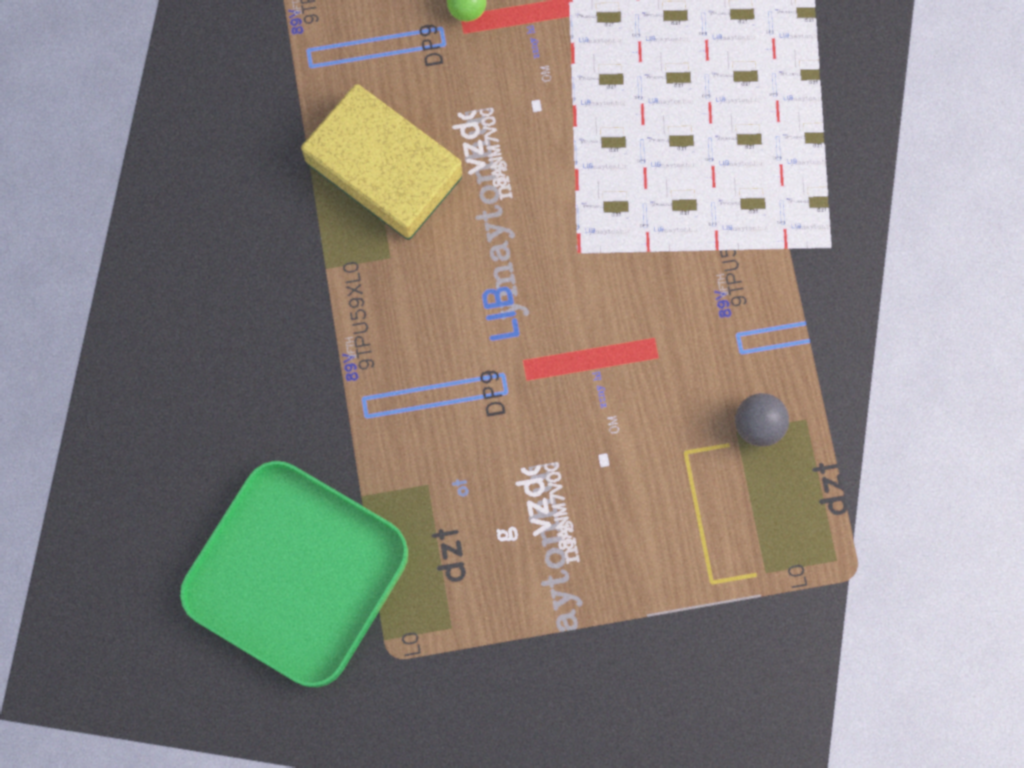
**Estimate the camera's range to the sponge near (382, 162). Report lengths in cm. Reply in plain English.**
The photo places the sponge near (382, 162) at a depth of 145 cm.

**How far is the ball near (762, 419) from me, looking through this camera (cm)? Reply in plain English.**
From where the picture was taken, the ball near (762, 419) is about 139 cm away.

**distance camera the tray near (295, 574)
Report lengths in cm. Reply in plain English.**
The photo places the tray near (295, 574) at a depth of 141 cm.

